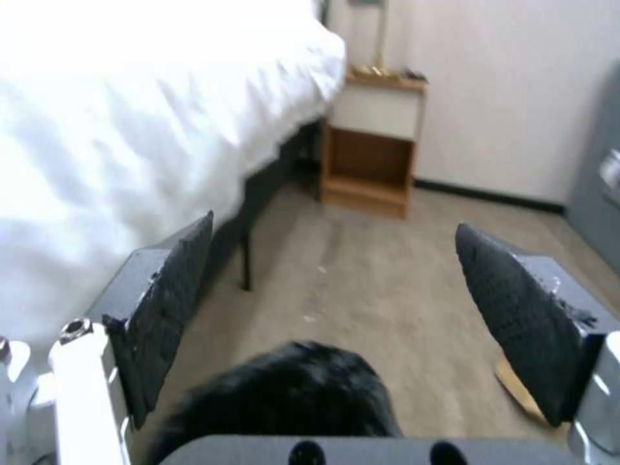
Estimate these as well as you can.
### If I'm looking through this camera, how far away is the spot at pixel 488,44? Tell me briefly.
It's about 151.4 centimeters away.

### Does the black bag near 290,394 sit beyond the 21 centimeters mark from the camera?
Yes

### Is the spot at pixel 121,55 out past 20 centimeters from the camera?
Yes

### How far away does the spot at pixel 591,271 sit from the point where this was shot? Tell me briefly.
I'd say 123.2 centimeters.

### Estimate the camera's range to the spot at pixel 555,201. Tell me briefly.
About 162.8 centimeters from the camera.

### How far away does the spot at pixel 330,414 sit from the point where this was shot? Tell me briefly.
Roughly 36.9 centimeters from the viewpoint.

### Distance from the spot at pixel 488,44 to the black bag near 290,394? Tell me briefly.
Around 166.2 centimeters, point to point.

